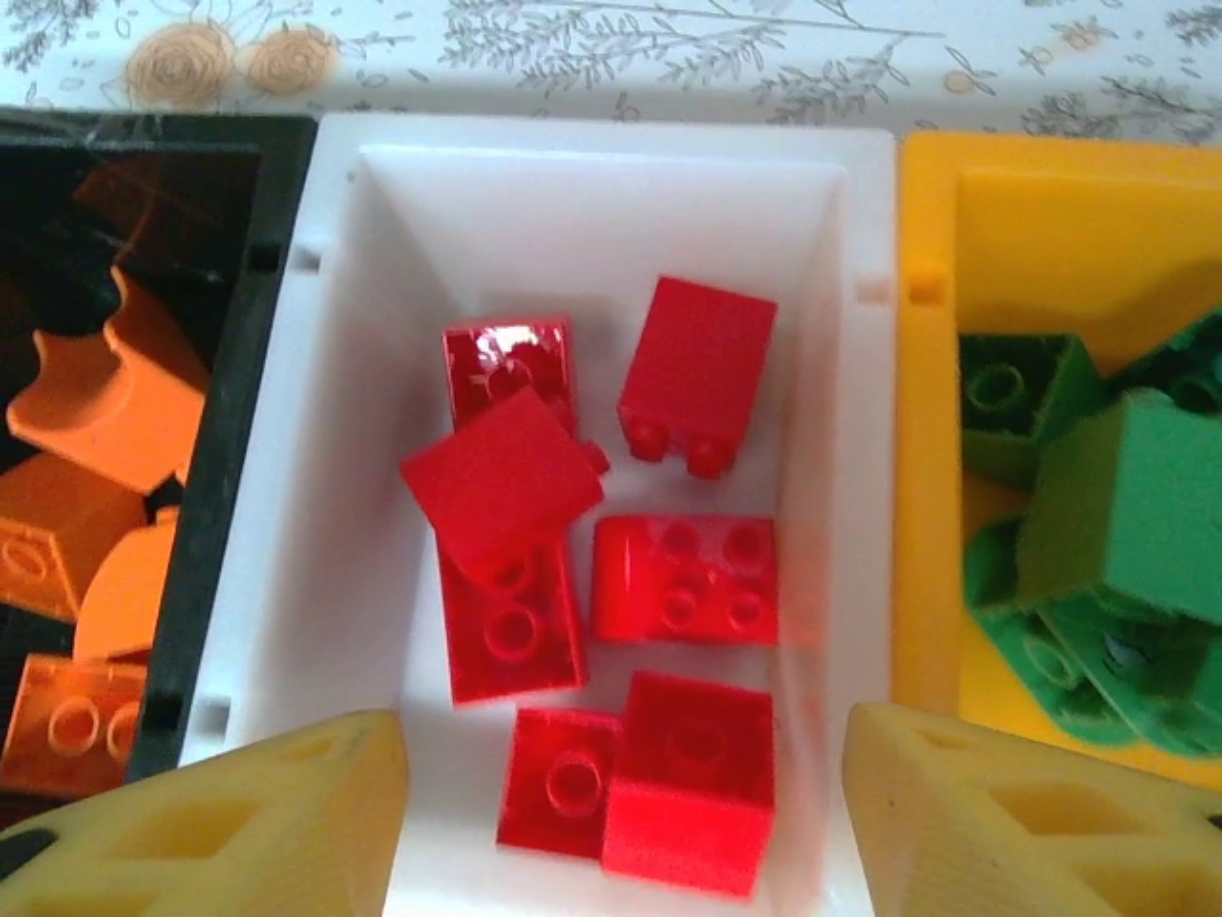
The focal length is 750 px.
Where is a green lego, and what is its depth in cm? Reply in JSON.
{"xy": [1121, 530], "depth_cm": 13.4}
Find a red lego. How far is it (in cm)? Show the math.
Pixel: (701, 352)
Edge pixels: (633, 362), (755, 394)
Apparent span = √((755 − 633)² + (394 − 362)²) = 126 px
Actual span ≈ 3.1 cm
Depth = focal length × actual span ÷ apparent span = 750 × 3.1 ÷ 126 = 18.5 cm
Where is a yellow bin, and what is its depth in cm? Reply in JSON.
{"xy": [1041, 237], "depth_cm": 15.5}
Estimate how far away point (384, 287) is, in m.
0.171
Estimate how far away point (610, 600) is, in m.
0.187
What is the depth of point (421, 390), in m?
0.201
